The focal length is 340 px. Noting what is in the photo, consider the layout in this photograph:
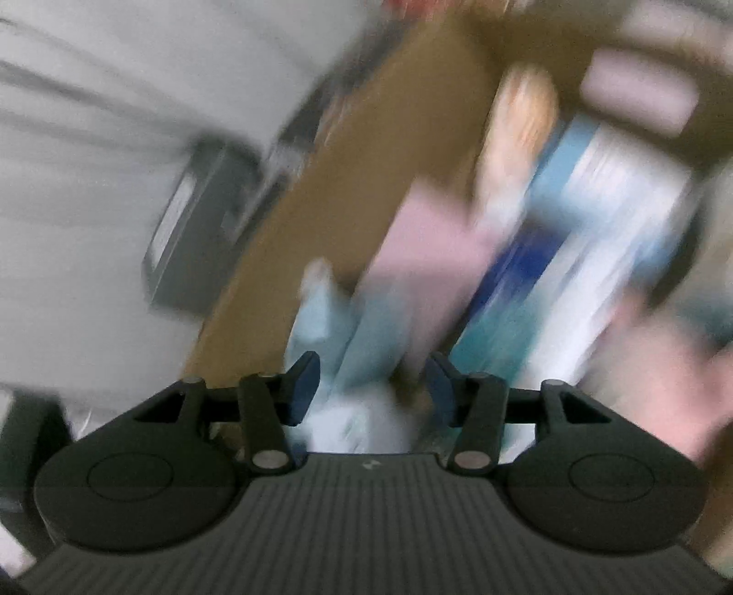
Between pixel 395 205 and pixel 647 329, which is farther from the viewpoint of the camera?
pixel 395 205

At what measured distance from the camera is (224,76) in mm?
919

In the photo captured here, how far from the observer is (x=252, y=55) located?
0.935 metres

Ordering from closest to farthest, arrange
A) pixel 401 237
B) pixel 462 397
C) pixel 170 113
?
1. pixel 462 397
2. pixel 401 237
3. pixel 170 113

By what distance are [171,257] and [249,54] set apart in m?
0.766

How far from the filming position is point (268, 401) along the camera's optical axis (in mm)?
81

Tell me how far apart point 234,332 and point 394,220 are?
0.480 ft

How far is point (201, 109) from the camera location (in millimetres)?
932

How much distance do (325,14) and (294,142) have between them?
76.2 centimetres

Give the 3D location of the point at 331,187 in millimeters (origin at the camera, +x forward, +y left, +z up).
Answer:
(219, 29, 72)

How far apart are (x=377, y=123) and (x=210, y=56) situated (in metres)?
1.090

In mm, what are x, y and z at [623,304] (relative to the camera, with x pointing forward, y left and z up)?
(178, -160, -5)

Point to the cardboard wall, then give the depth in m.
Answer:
[367,192], 0.238 m

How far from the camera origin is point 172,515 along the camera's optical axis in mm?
39

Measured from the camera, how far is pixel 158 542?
0.034m

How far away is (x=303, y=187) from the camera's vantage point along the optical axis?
0.208 metres

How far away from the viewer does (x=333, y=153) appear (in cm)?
20.9

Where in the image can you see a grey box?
(193,229)

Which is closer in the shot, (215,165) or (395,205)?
(395,205)
